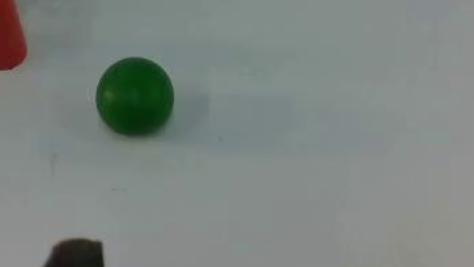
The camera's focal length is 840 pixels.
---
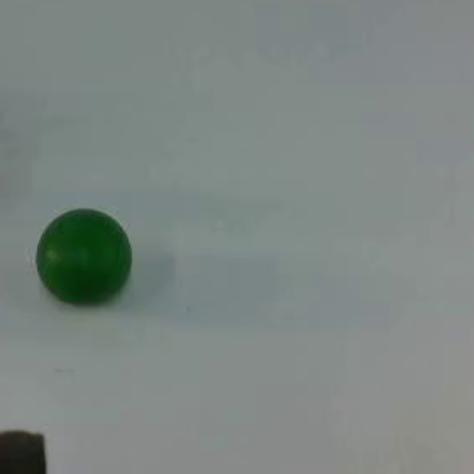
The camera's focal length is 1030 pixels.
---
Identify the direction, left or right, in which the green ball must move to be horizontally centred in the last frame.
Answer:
right
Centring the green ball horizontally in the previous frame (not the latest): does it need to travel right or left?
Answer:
right
